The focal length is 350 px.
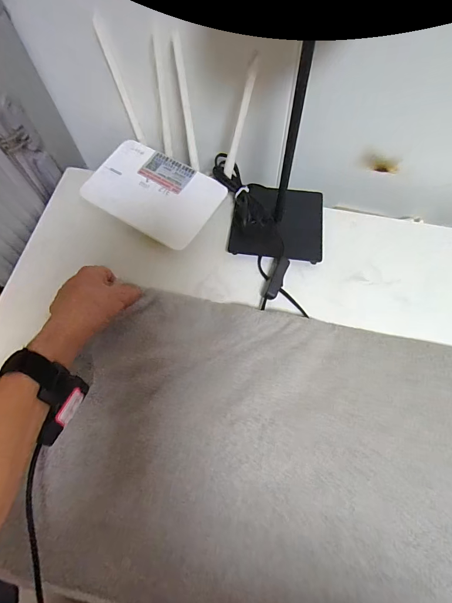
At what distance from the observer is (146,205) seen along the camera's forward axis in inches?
19.54

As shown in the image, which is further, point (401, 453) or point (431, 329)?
point (431, 329)

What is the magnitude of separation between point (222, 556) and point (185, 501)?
0.200 feet

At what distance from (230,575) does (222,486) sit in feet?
0.249

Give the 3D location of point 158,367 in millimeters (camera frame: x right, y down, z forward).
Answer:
(-80, 79, 415)

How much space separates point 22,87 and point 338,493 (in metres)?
0.612

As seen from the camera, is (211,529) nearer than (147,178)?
Yes

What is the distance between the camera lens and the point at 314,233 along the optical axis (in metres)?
0.492

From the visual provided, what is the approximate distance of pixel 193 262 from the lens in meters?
0.479

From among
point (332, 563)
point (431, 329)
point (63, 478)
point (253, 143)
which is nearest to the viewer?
point (332, 563)

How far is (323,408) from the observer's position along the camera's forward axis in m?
0.394

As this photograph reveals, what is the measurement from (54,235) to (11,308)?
0.114 metres

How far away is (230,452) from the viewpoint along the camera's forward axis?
37.9 cm

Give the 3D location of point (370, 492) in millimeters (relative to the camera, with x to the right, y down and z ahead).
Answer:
(150, 199, 361)

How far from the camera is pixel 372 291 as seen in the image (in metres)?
0.467

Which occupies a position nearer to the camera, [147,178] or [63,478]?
[63,478]

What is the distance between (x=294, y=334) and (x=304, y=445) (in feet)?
0.405

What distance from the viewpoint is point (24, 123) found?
457 millimetres

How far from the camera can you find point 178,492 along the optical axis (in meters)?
0.366

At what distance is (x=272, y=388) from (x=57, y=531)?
26.6cm

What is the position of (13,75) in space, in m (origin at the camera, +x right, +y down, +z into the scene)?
(-0.262, -0.279, 0.429)

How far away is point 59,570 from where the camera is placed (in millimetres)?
339

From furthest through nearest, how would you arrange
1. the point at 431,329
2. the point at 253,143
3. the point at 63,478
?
the point at 253,143 > the point at 431,329 > the point at 63,478
